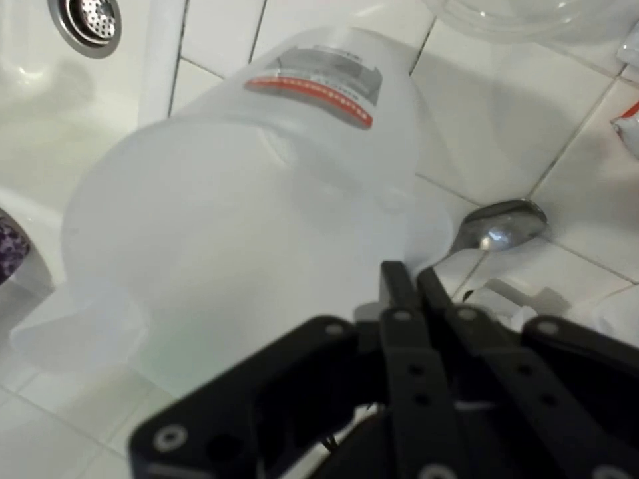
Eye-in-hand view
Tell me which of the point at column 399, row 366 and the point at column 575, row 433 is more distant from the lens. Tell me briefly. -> That's the point at column 399, row 366.
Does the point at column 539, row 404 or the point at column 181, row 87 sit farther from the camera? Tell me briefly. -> The point at column 181, row 87.
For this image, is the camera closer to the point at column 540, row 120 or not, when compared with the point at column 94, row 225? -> no
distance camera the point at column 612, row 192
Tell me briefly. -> Estimated at 31.8 cm.
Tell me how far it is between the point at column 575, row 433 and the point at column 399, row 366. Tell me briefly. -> Somewhere around 3.3 cm.
